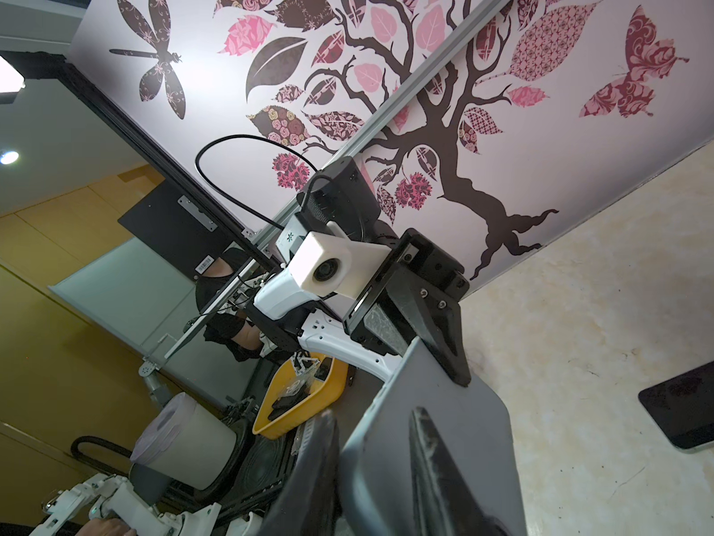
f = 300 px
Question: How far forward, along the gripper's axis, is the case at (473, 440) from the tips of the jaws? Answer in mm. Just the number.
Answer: 30

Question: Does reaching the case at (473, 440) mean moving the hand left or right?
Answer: right

